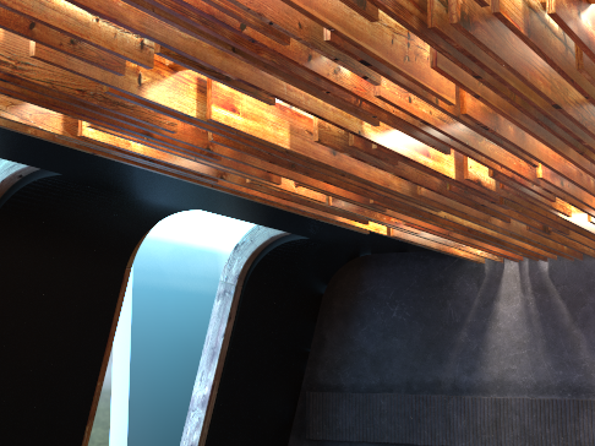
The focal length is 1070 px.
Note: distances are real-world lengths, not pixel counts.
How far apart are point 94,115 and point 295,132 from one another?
1111mm

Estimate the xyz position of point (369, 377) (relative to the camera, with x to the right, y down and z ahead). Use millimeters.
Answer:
(671, 1466, 10589)

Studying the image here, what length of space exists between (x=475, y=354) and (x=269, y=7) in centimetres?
733

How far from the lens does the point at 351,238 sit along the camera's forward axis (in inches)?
367

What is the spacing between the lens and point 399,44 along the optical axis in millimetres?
3792

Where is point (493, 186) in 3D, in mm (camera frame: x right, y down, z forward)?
(1112, -214, 6257)

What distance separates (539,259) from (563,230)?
1782 mm

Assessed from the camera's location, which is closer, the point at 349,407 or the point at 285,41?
the point at 285,41

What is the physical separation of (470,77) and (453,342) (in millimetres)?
6469

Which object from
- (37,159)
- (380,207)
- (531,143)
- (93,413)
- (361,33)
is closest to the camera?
(361,33)

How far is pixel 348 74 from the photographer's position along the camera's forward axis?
4070 mm

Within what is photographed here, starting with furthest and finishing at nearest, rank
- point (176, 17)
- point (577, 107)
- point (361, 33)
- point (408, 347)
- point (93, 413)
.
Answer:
point (408, 347) > point (93, 413) > point (577, 107) > point (361, 33) > point (176, 17)

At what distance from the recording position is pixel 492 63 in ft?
12.5

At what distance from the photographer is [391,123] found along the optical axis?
15.1ft

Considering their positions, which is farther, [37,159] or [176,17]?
[37,159]

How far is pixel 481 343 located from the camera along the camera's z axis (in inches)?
399

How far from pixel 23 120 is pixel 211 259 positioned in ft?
22.5

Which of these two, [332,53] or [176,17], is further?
[332,53]

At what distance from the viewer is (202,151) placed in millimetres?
5206

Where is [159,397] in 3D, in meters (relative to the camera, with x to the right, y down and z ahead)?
(-1.32, 1.66, 10.39)

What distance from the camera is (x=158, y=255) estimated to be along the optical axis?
34.5 ft

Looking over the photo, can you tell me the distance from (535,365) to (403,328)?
4.17ft

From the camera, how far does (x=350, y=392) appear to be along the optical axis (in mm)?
10655
